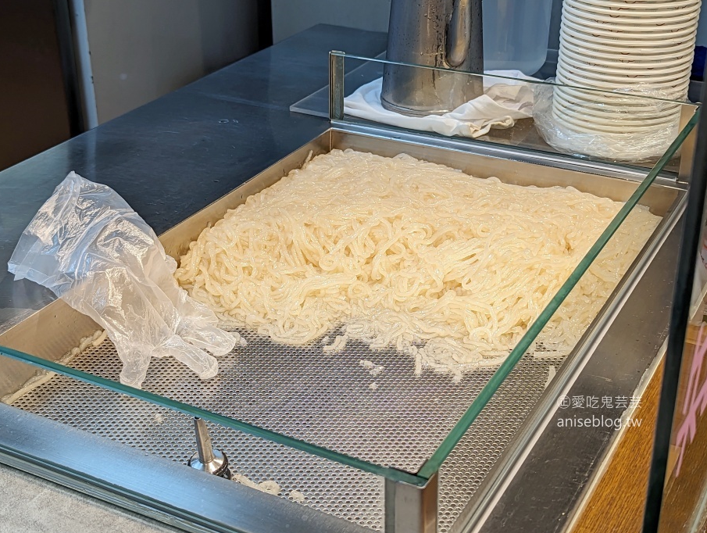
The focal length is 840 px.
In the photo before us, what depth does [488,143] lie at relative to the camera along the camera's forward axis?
1513 millimetres

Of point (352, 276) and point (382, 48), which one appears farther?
point (382, 48)

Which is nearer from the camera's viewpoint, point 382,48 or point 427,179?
point 427,179

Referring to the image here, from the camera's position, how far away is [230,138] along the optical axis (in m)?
1.64

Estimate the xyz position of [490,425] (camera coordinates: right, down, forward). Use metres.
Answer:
(0.11, 0.13, 0.70)

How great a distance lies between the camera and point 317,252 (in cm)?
125

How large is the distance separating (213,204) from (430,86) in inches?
19.0

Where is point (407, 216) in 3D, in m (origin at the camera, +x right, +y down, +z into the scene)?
(0.08, -0.08, 1.31)

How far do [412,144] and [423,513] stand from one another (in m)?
1.04

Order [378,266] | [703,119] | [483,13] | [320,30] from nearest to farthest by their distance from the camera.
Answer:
[703,119] < [378,266] < [483,13] < [320,30]

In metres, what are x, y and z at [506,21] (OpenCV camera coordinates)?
(0.36, -0.58, 1.99)

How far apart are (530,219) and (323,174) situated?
382mm

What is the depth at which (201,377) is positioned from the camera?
1.03 meters

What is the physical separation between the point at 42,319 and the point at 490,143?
2.74 feet

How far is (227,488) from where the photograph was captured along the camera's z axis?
0.77 m

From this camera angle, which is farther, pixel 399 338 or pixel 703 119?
pixel 399 338

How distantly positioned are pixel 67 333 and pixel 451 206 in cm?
61

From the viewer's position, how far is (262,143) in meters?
1.61

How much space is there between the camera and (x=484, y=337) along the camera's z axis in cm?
109

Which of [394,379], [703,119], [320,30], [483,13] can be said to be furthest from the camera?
[320,30]

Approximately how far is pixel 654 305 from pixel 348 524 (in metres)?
0.53

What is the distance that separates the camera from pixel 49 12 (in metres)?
2.54

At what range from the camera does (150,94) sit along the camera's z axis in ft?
9.67
